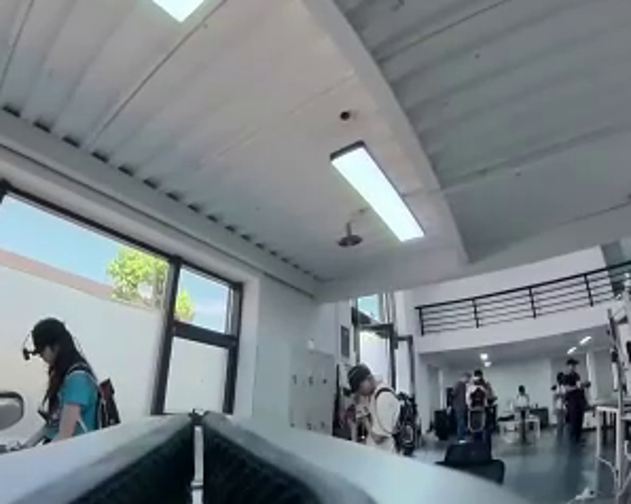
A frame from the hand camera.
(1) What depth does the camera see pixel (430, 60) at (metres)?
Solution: ~1.569 metres.
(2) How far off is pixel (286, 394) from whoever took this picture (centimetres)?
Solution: ~273.8 centimetres.
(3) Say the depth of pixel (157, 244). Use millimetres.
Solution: ~2519 millimetres.
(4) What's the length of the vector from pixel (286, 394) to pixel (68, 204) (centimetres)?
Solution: ~241.5 centimetres.
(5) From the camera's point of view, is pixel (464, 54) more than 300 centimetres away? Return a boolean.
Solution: False
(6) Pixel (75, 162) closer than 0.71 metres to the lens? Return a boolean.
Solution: False
